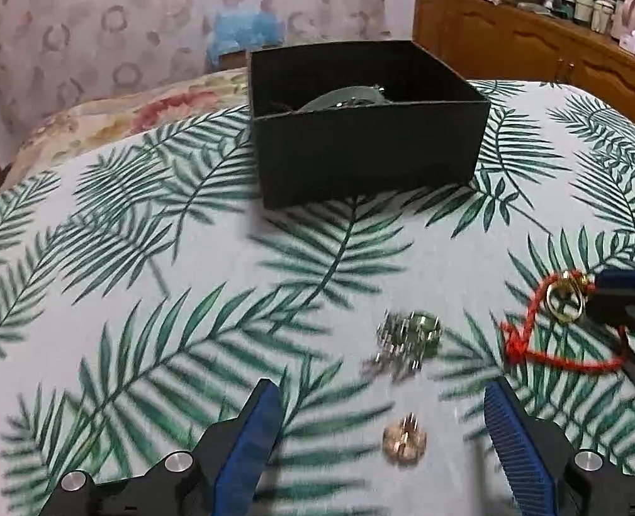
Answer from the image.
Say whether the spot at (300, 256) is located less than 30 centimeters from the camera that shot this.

Yes.

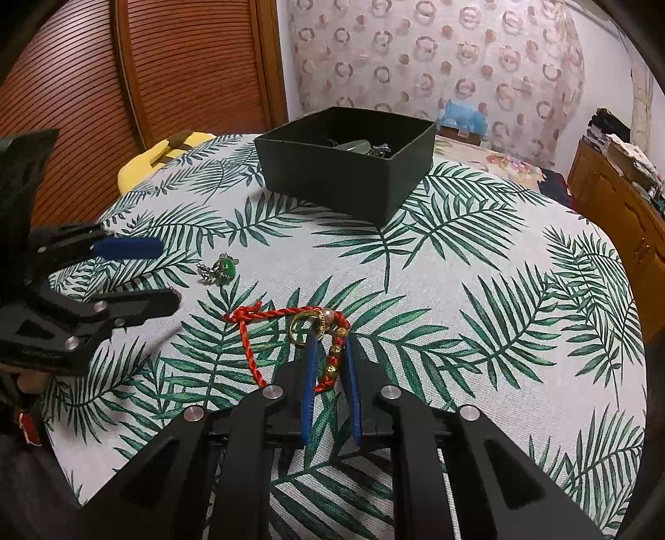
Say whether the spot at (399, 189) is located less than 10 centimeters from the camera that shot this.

No.

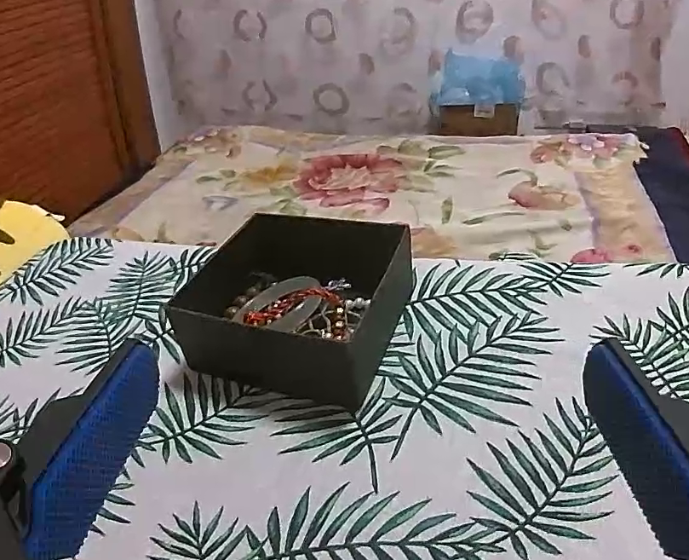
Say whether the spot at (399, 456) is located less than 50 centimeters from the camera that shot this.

Yes.

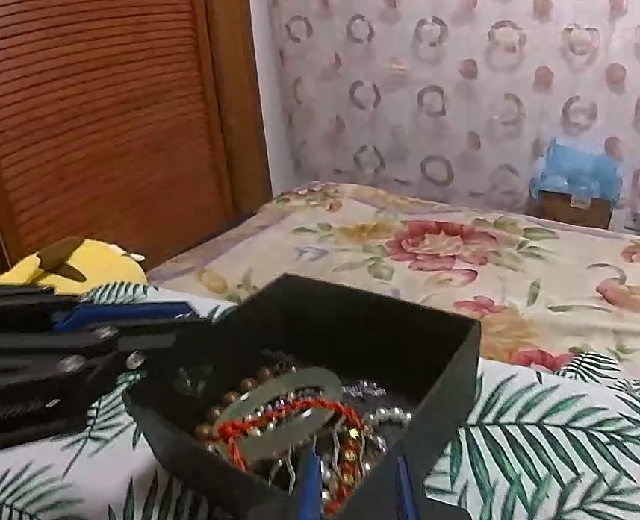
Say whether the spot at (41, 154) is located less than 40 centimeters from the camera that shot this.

No.

